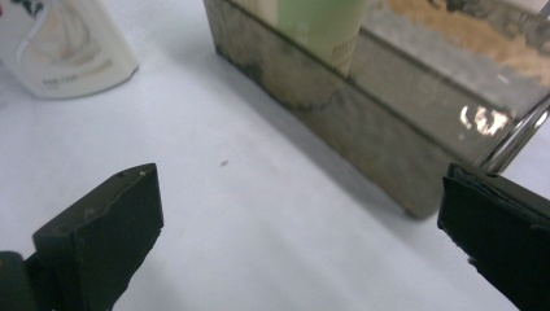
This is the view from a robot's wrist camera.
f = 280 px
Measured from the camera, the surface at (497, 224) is 6 centimeters away.
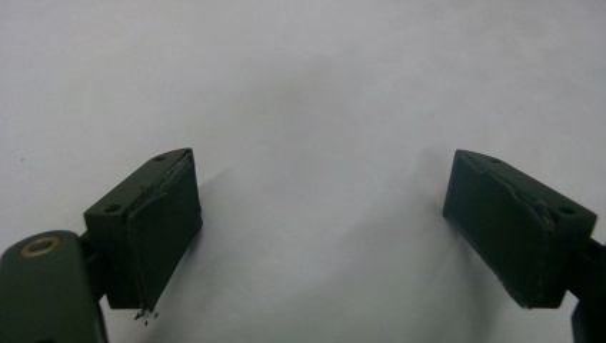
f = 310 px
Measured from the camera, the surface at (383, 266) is 10 centimeters away.
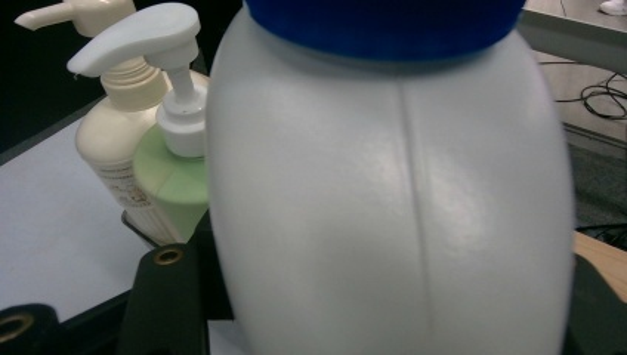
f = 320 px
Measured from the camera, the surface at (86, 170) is 41 centimeters away.
